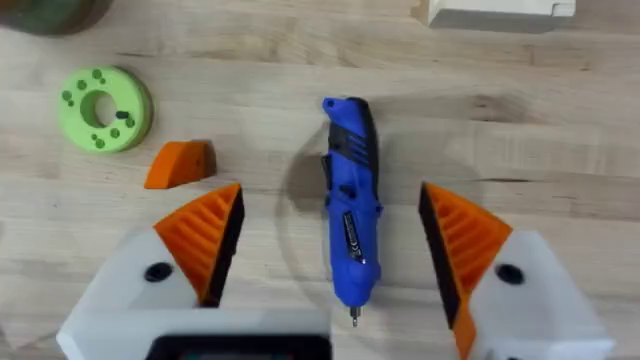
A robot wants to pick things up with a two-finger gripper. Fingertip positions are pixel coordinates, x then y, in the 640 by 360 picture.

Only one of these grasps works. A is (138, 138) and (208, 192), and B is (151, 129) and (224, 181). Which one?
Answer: A

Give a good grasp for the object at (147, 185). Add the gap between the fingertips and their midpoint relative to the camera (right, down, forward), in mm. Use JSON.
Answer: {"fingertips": [[171, 138], [176, 196]], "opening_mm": 52, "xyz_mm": [-134, -6, 328]}

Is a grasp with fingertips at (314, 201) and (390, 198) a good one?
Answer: Yes

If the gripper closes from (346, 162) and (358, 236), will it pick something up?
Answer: No

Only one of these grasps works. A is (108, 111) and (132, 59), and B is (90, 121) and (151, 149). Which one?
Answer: A

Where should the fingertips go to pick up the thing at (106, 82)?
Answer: [[109, 109], [113, 58]]

